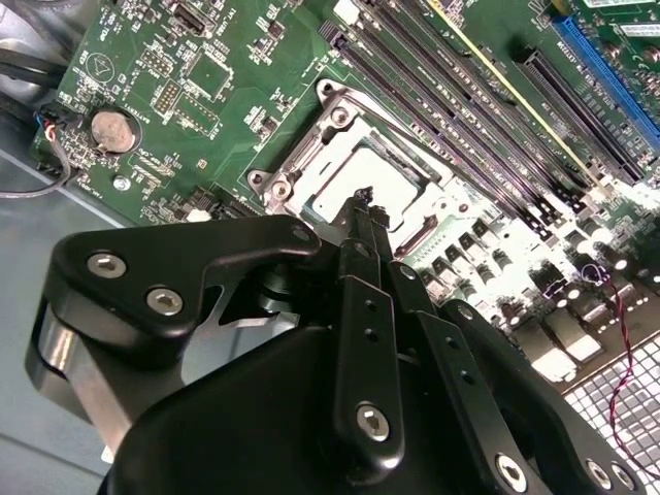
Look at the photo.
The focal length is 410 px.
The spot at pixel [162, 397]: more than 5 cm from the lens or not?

Yes.

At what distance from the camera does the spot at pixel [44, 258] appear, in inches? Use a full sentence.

The spot at pixel [44, 258] is at a depth of 6.7 in.

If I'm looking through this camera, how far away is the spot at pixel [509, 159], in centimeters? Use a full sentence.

From where the picture was taken, the spot at pixel [509, 159] is about 20.1 cm away.

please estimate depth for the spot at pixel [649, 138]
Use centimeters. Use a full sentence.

From the viewpoint of this photo, the spot at pixel [649, 138] is 19.5 cm away.

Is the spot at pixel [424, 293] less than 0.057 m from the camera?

No.

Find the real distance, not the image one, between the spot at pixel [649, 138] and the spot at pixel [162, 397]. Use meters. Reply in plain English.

Straight-line distance, the spot at pixel [649, 138] to the spot at pixel [162, 397]: 0.236 m.

